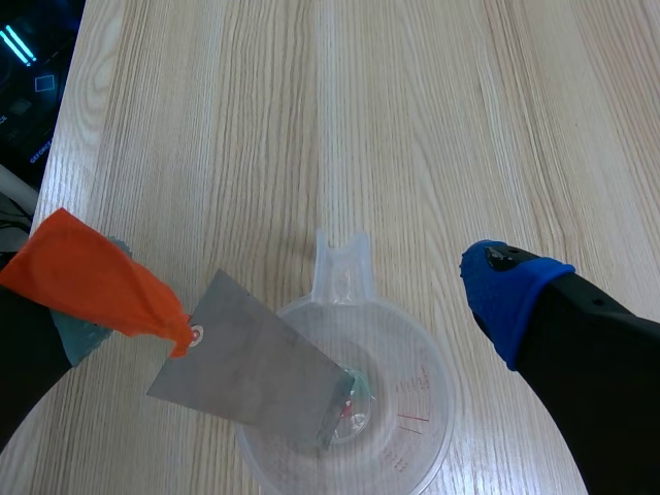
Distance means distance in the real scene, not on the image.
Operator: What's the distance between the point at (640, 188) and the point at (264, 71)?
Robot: 32 centimetres
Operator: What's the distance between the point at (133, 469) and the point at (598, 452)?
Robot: 25 centimetres
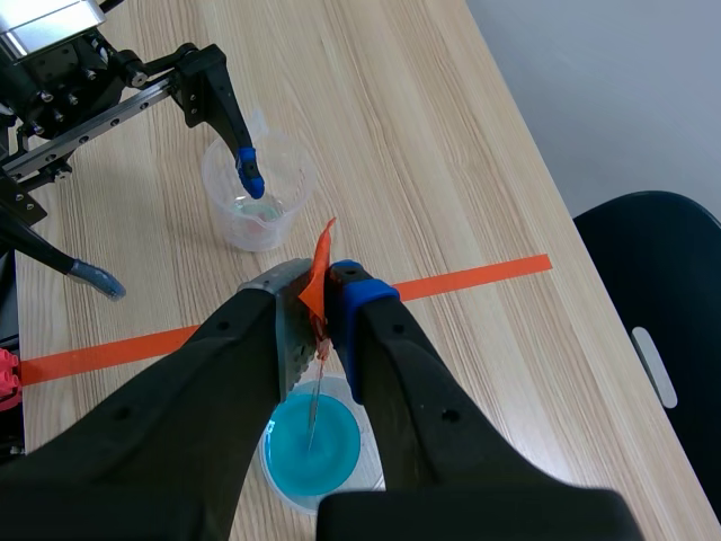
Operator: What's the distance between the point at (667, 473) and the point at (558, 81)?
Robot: 76 centimetres
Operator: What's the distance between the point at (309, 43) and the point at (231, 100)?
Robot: 35 centimetres
